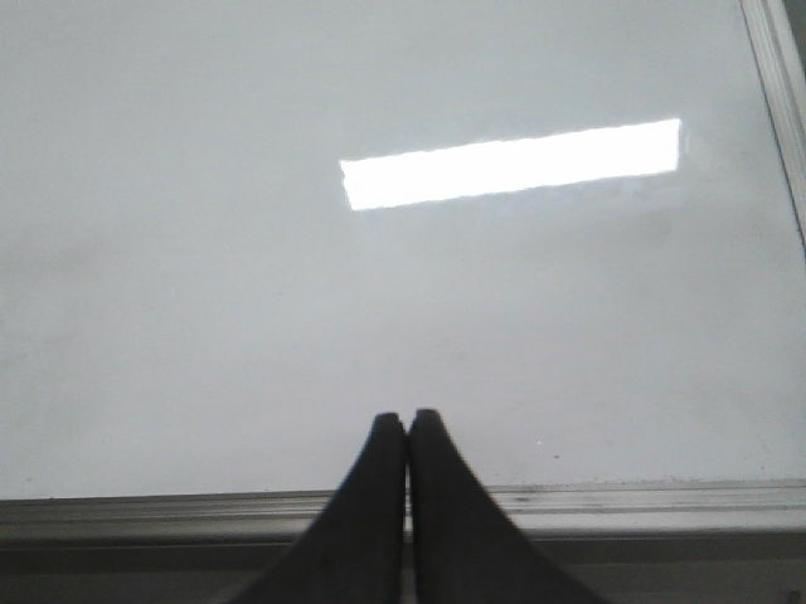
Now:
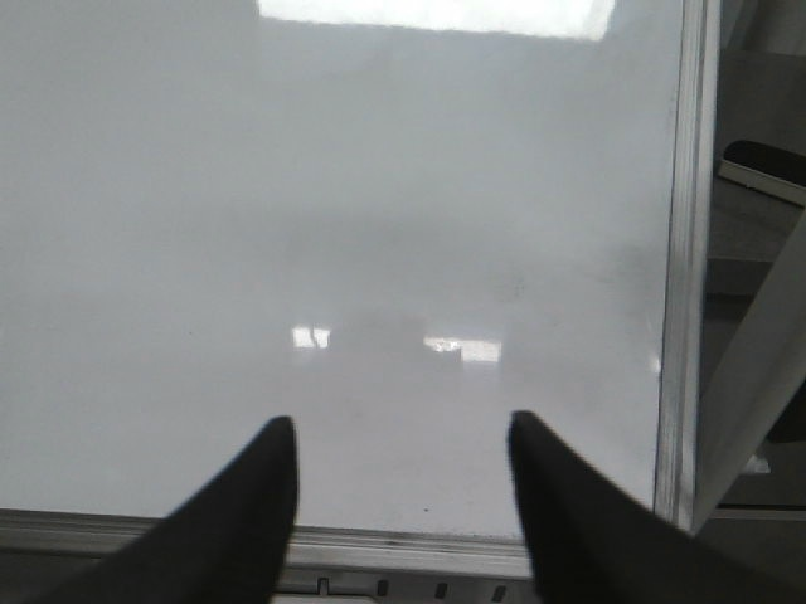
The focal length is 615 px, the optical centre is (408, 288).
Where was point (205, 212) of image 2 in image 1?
[292, 183]
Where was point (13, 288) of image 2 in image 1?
[121, 276]
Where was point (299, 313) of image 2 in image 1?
[388, 261]
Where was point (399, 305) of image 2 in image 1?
[490, 238]
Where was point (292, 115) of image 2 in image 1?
[365, 89]
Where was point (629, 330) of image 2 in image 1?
[754, 226]
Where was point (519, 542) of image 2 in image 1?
[682, 487]
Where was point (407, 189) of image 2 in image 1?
[481, 131]
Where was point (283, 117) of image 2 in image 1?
[357, 93]
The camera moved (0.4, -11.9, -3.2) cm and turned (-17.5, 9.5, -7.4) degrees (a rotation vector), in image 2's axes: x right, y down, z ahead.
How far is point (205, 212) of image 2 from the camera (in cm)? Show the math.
Match in image 1: (292, 183)
Lens distortion: small
Corrected for the turn = (292, 183) rotated by (17.5, -9.5, 7.4) degrees = (192, -63)
Shift in y = -63 − 212 = -275 px
Pixels from centre = -63 − 288 = -351 px
Depth = (focal length × move down − pixels from centre × move ahead) / shift = (615 × (-11.9) − (-351) × (-3.2)) / (-275) = (-7318.5 − 1123.2) / (-275) = -8441.7 / (-275) = 30.7 cm
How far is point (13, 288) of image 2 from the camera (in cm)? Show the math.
Match in image 1: (121, 276)
Lens distortion: small
Corrected for the turn = (121, 276) rotated by (17.5, -9.5, 7.4) degrees = (-23, 17)
Shift in y = 17 − 288 = -271 px
Pixels from centre = 17 − 288 = -271 px
Depth = (focal length × move down − pixels from centre × move ahead) / shift = (615 × (-11.9) − (-271) × (-3.2)) / (-271) = (-7318.5 − 867.2) / (-271) = -8185.7 / (-271) = 30.2 cm
